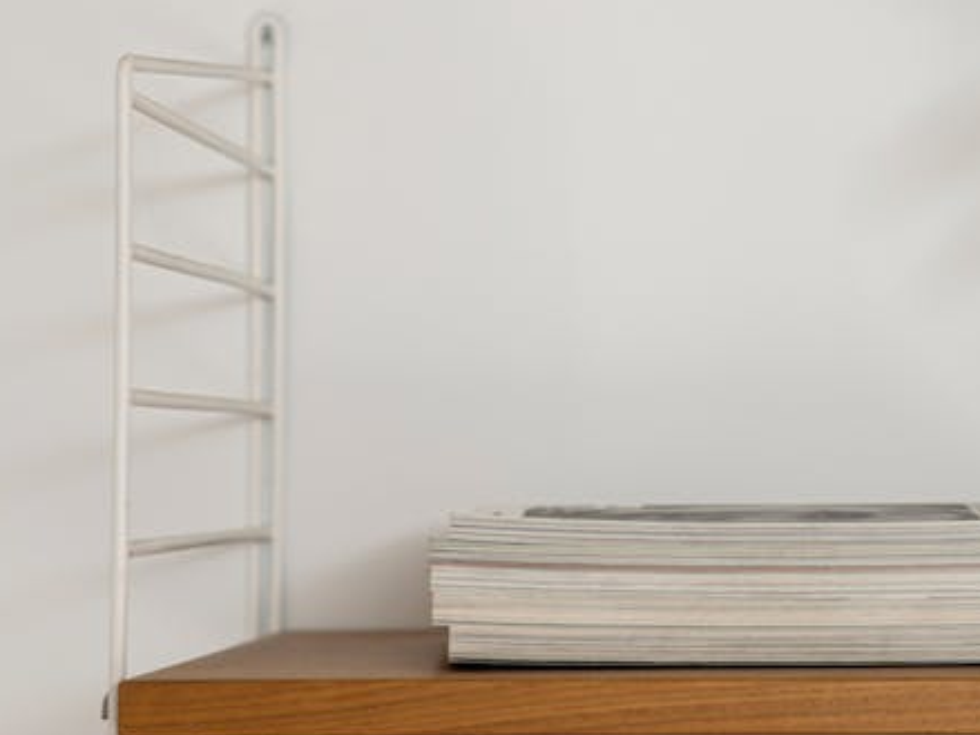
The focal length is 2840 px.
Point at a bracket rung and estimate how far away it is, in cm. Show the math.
Pixel: (197, 541)
Edges: (126, 550), (268, 532)
Span in pixels = √((268 - 126)² + (550 - 532)²) = 143 px
True span ≈ 6.0 cm
Distance = focal length · true span / span in pixels = 2840 · 6.0 / 143 = 119.2 cm
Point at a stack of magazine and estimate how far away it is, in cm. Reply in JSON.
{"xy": [791, 584], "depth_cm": 115.0}
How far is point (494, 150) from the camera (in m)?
1.365
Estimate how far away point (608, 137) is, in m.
1.365
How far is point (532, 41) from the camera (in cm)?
137.0
